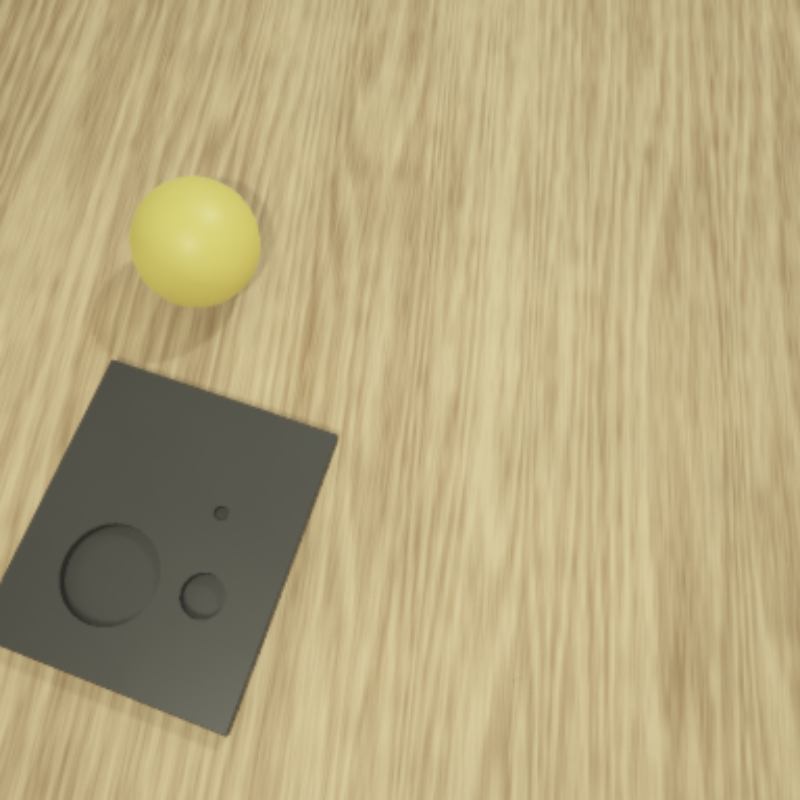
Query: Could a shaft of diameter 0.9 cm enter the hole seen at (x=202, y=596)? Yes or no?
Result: Yes
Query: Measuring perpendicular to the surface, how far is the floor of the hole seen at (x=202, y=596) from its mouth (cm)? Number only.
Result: 0.7
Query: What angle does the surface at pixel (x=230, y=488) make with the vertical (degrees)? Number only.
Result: 90
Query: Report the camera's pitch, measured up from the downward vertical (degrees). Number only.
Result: 20
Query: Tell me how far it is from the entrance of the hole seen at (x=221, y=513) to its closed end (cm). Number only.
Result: 0.4
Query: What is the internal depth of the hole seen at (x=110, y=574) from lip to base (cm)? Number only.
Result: 0.6
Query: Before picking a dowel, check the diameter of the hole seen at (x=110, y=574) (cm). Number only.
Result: 3.9
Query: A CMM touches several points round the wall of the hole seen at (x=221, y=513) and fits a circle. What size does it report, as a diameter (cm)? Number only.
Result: 0.6
